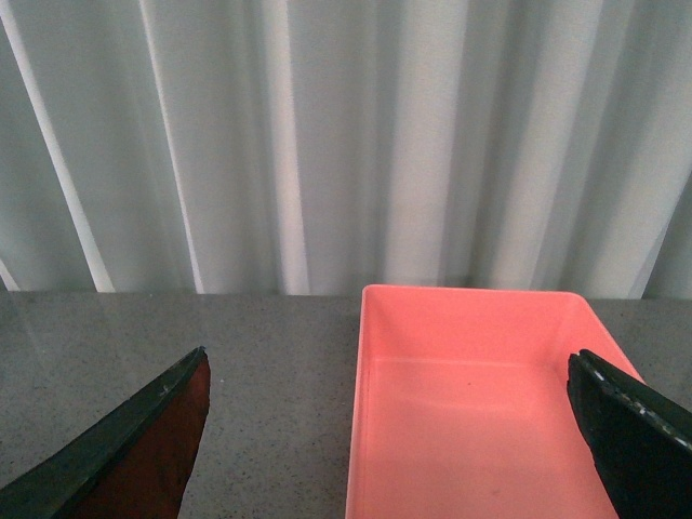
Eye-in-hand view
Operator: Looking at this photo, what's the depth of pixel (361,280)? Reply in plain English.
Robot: Maybe 26.3 inches.
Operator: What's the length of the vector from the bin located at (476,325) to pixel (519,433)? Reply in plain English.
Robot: Approximately 4.8 inches.
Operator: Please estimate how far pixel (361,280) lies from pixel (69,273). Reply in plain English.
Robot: Close to 18.5 inches.
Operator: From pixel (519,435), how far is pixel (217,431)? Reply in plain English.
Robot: 12.0 inches or so.
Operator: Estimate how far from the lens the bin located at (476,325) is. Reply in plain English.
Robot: I'd estimate 19.5 inches.
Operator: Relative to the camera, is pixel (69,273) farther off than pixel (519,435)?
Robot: Yes.
